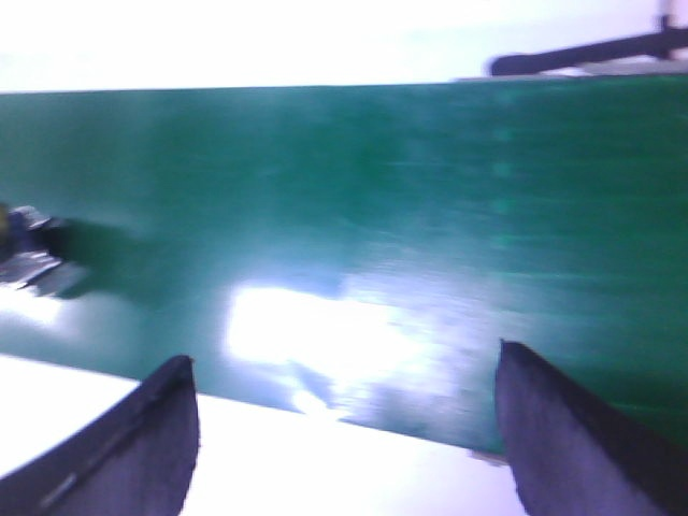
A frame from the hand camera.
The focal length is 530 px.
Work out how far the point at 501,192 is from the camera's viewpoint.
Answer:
About 21.3 cm.
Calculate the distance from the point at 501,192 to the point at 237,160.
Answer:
About 12.3 cm.
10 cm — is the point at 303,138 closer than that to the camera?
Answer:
No.
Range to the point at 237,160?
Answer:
About 25.4 cm.
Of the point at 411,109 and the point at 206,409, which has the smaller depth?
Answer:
The point at 411,109.
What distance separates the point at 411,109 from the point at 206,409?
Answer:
About 20.8 cm.
